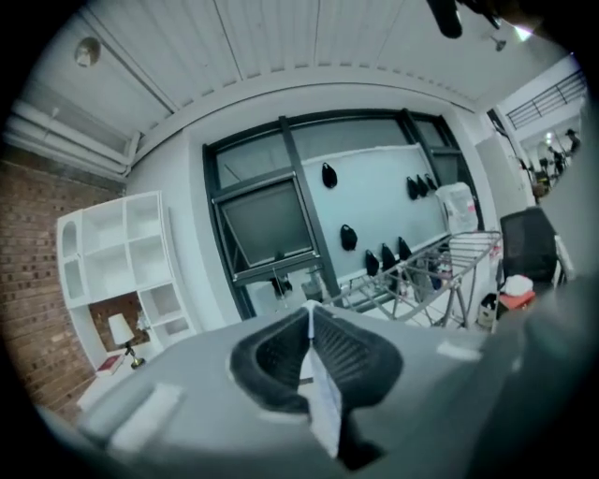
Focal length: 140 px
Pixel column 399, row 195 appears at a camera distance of 134.6 cm.
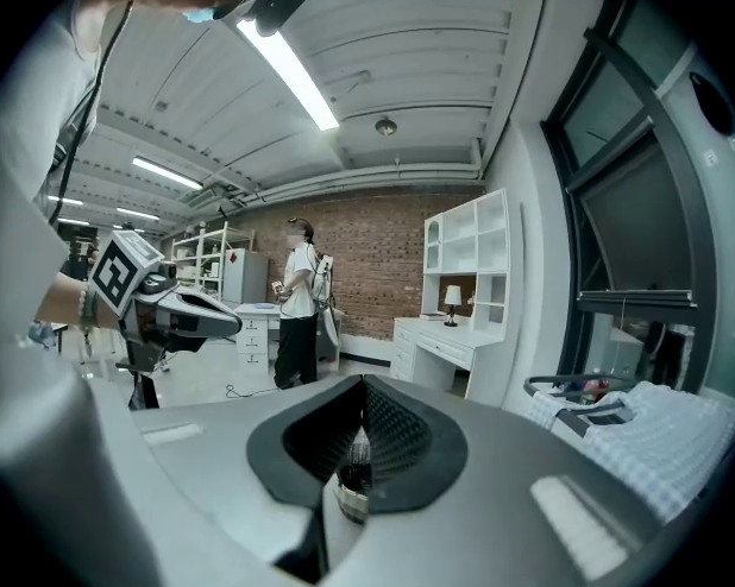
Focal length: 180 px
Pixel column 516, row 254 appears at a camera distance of 111.7 cm.
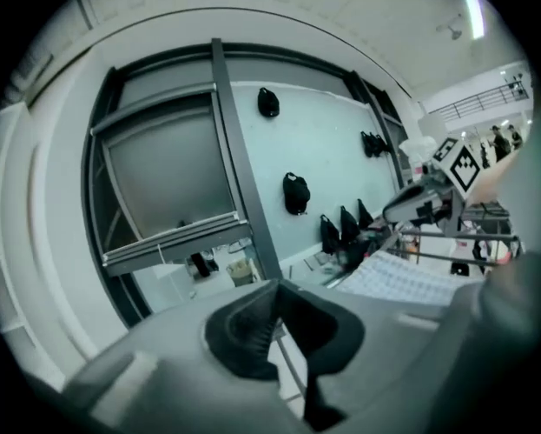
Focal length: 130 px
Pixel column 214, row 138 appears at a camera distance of 65.7 cm.
